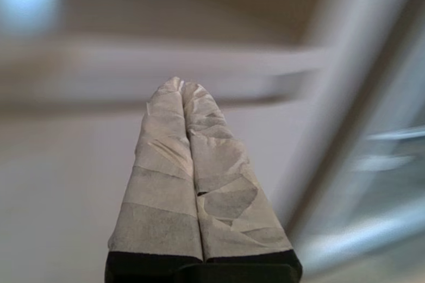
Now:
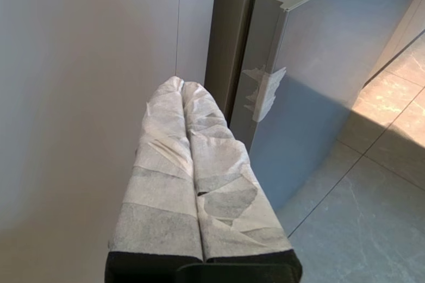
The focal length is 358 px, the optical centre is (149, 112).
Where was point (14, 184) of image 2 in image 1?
out of view
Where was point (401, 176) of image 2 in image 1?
out of view
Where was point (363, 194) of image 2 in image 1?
out of view
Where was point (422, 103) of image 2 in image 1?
out of view
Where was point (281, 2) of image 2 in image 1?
out of view
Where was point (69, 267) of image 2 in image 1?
out of view
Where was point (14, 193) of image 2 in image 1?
out of view
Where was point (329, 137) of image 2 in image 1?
out of view
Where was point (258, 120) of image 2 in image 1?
out of view
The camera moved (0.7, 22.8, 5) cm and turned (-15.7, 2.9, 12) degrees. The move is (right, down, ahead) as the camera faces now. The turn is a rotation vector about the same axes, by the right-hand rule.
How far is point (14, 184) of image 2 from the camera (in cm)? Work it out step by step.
Same point in image 1: out of view, so can't triangulate
Depth ≈ 39.5 cm
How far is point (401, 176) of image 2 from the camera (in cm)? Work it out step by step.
Same point in image 1: out of view, so can't triangulate
Depth ≈ 122.2 cm
